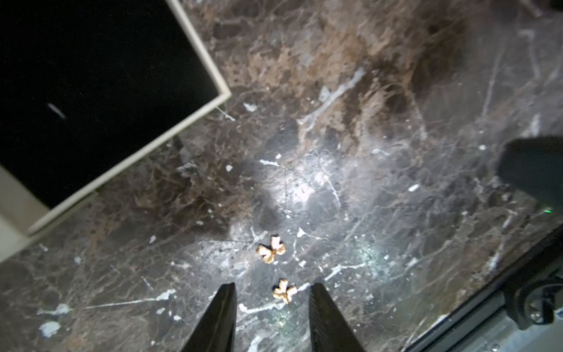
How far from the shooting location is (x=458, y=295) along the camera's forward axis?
0.198 metres

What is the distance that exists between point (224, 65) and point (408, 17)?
95 millimetres

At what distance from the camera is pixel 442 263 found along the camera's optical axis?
176 mm

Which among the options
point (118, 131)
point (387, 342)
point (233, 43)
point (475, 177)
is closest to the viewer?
point (118, 131)

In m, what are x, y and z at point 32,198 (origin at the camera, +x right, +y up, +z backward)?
(-0.078, -0.007, -0.062)

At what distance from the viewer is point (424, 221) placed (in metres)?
0.156

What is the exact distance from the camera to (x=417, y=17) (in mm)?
111

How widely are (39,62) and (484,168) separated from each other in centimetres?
23.9

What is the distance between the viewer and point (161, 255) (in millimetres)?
107

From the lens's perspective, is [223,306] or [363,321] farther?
[363,321]

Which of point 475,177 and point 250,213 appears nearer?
point 250,213

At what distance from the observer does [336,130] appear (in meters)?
0.116

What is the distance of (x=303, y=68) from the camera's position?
0.102m

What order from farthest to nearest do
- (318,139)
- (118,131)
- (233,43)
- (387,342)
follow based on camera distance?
(387,342), (318,139), (233,43), (118,131)

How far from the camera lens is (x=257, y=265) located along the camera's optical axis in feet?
0.415

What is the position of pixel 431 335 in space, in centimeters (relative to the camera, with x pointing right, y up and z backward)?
(13.9, -13.8, -20.2)

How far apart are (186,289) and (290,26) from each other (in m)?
0.138

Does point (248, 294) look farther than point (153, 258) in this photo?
Yes

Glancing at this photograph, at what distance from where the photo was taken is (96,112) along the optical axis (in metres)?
0.066

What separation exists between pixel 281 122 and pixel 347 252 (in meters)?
0.094

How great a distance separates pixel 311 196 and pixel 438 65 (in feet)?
0.322

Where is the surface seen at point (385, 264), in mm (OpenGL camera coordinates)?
(75, -61, -158)

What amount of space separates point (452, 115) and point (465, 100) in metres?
0.011
